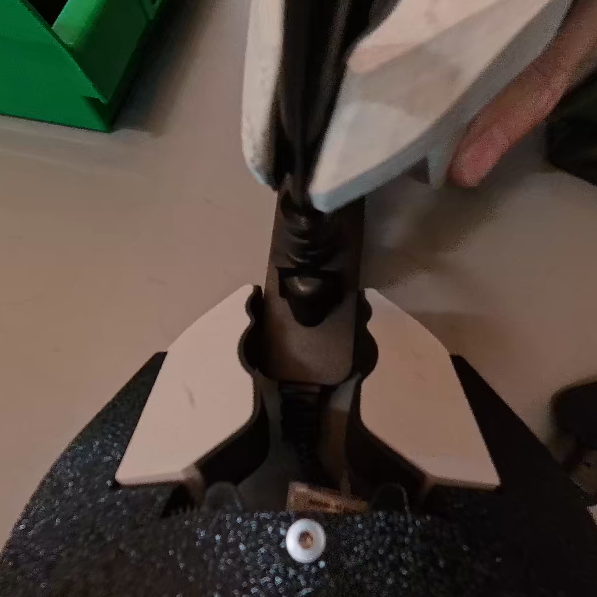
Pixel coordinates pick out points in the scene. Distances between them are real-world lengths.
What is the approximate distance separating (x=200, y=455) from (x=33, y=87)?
0.207 m

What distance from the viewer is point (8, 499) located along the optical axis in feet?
0.431

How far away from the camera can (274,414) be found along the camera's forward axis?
0.456ft

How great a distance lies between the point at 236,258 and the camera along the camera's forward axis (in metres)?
0.167

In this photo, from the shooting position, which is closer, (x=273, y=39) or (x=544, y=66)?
(x=273, y=39)

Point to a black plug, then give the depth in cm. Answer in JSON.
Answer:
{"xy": [305, 269], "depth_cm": 10.0}

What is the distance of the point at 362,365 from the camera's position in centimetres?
10.4

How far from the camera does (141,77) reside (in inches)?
8.30

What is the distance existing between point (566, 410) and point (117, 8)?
0.268m

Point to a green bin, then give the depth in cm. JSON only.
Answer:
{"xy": [8, 41], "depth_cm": 14.7}

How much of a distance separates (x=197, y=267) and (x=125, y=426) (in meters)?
0.105

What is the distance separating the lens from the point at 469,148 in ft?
0.302

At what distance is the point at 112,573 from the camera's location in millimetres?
44

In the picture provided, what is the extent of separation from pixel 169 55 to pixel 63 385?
0.674 feet

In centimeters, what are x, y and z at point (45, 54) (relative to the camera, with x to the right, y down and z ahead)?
(-10.8, -10.4, 14.9)

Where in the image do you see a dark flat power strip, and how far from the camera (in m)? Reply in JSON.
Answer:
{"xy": [307, 348], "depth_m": 0.116}

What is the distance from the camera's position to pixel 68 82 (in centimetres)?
16.3

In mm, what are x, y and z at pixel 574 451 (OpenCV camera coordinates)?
(107, 60, 117)

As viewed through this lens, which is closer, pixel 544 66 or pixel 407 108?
pixel 407 108

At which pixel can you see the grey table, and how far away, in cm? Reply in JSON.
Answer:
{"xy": [71, 269], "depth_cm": 16.7}

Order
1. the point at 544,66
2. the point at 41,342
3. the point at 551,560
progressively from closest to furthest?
the point at 551,560 < the point at 544,66 < the point at 41,342
